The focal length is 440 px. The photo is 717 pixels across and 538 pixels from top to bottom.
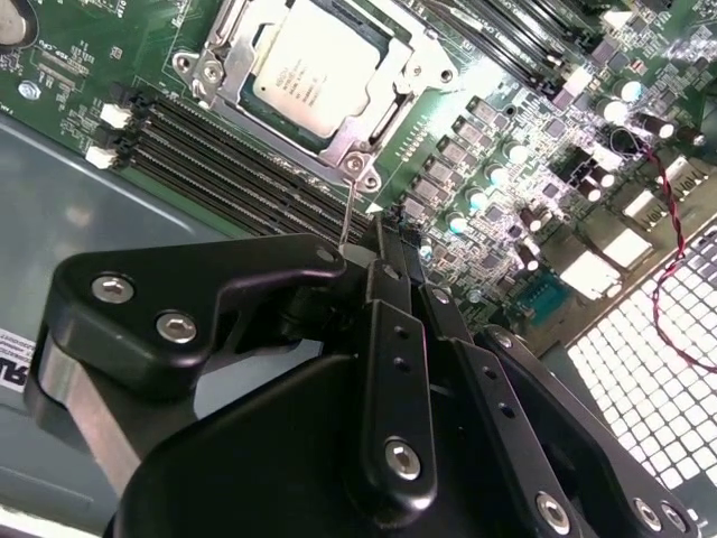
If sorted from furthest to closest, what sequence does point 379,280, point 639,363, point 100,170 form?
point 100,170, point 639,363, point 379,280

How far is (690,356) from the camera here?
15.7 centimetres

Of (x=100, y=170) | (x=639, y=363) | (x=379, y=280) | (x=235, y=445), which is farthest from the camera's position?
(x=100, y=170)

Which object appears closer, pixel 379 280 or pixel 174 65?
pixel 379 280

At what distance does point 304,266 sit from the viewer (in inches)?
4.08

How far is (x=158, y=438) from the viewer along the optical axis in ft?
0.211

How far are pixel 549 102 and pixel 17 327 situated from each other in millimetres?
315

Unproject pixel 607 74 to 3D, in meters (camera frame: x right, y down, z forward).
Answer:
(0.105, -0.080, 0.183)

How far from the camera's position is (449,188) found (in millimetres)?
208

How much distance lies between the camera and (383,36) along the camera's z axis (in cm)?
17.5

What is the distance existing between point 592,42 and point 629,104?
0.038 metres

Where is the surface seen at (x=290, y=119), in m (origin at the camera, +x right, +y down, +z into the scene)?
(-0.028, -0.063, 0.189)

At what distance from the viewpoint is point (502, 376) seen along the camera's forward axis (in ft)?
0.313

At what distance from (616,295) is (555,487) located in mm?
155

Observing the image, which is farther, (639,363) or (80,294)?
(639,363)

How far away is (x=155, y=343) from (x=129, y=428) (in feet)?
0.041

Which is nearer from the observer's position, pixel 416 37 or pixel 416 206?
pixel 416 37

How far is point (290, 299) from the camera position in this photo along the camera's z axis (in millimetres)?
106

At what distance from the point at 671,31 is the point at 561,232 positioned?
0.298ft

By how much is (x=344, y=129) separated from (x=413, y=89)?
1.30 inches

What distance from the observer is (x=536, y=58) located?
17.7cm

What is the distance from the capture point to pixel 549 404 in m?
0.100

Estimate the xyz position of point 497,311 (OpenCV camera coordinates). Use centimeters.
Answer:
(7.7, 2.4, 24.2)
